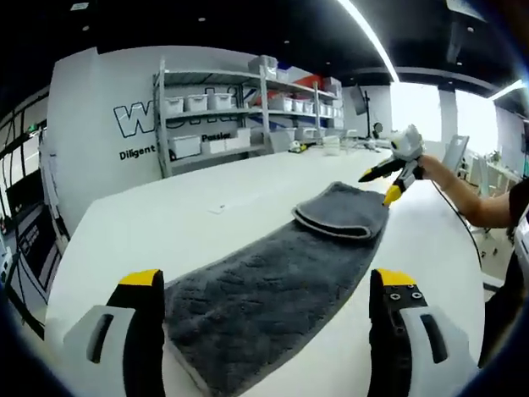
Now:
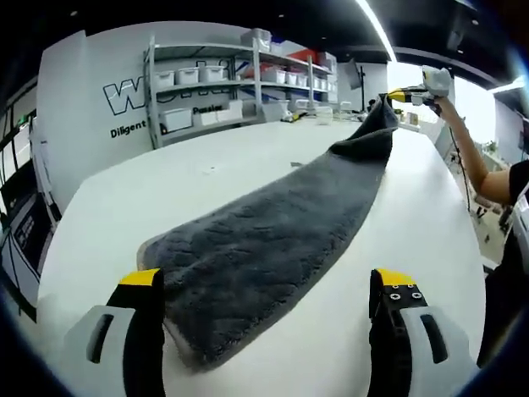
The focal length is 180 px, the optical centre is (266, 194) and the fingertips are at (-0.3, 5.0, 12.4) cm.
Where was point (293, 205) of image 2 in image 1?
[301, 254]
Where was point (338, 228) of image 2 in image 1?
[344, 278]
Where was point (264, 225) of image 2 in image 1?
[274, 276]
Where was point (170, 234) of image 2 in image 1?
[183, 281]
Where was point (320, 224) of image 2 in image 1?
[326, 275]
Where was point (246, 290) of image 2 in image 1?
[257, 339]
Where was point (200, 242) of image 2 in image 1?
[212, 291]
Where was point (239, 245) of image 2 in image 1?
[251, 295]
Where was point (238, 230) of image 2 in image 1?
[249, 281]
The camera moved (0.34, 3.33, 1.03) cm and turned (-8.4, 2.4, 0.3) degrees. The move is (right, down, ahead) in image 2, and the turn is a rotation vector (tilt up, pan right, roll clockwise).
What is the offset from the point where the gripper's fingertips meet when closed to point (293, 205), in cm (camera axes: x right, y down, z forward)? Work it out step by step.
Match in image 1: (301, 254)
Lens distortion: too large to triangulate
Depth ≈ 25.1 cm
Right of the camera = (x - centre x) × depth / focal length = (293 - 266) × 25.1 / 180 = 3.8 cm
Down from the camera = (y - centre y) × depth / focal length = (205 - 194) × 25.1 / 180 = 1.5 cm
Offset = (right, down, depth) - fingertips = (3.8, 1.5, 25.1) - (-0.3, 5.0, 12.4) = (4.1, -3.5, 12.7) cm
Would the fingertips close on that exact spot? no
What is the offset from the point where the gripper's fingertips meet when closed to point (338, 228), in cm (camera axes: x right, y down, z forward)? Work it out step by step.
Match in image 1: (344, 278)
Lens distortion: too large to triangulate
Depth ≈ 20.2 cm
Right of the camera ≈ 8.8 cm
Down from the camera ≈ 4.1 cm
Offset = (right, down, depth) - fingertips = (8.8, 4.1, 20.2) - (-0.3, 5.0, 12.4) = (9.1, -0.9, 7.8) cm
Would the fingertips close on that exact spot? no
